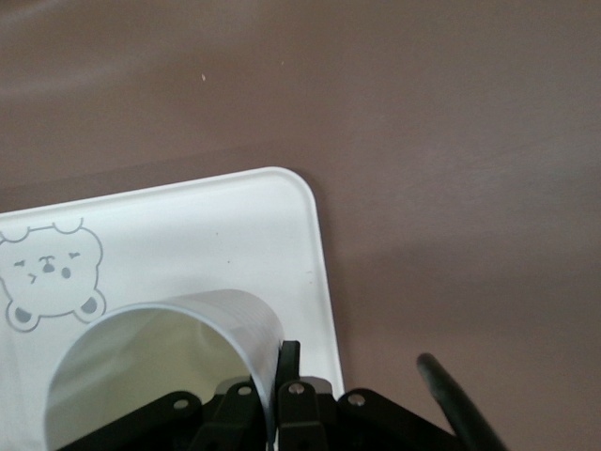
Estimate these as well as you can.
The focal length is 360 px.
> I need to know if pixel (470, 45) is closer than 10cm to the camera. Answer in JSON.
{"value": false}
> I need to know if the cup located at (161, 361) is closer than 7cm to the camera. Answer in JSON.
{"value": false}
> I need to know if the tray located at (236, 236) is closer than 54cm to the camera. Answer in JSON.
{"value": true}
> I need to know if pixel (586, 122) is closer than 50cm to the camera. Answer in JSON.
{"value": true}
